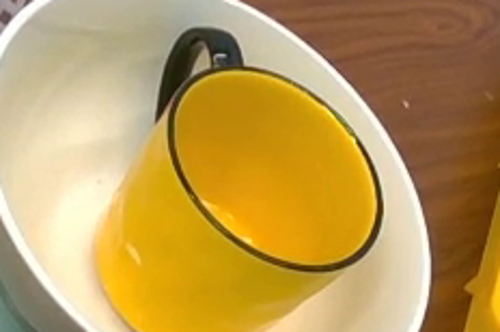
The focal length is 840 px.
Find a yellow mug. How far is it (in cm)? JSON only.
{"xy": [248, 203], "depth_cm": 36.4}
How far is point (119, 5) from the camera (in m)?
0.327
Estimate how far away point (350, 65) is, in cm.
62.7
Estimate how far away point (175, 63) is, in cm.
34.6
